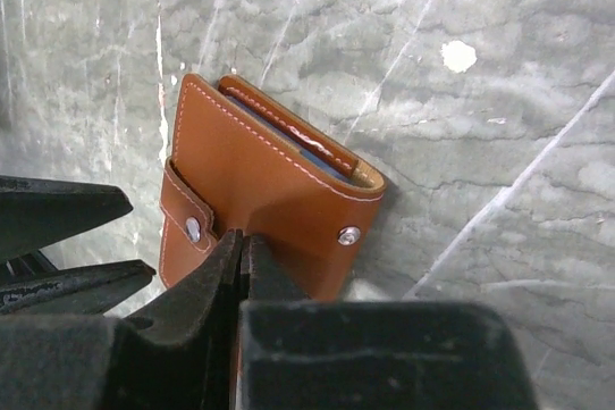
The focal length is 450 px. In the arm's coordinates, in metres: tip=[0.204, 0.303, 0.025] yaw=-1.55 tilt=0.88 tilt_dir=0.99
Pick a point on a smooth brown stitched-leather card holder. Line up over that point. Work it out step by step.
Smooth brown stitched-leather card holder: pixel (252, 169)
Spot straight below the gripper: (283, 219)
Error right in the image ≈ -0.002 m
Error up in the image ≈ 0.023 m
Image right, in the arm's axes = (cos(yaw), sin(yaw)) = (cos(-1.55), sin(-1.55)) = (0.021, -1.000)
Image up, in the arm's axes = (-sin(yaw), cos(yaw)) = (1.000, 0.021)
Move = error right * image right + error up * image up = -0.002 * (0.021, -1.000) + 0.023 * (1.000, 0.021) = (0.023, 0.002) m
Target = tip + move = (0.204, 0.303) + (0.023, 0.002) = (0.227, 0.305) m
Distance to move = sqrt(0.023^2 + 0.002^2) = 0.023 m
Lined up before moving (within 0.02 m)? 0.023 >= 0.02, so no
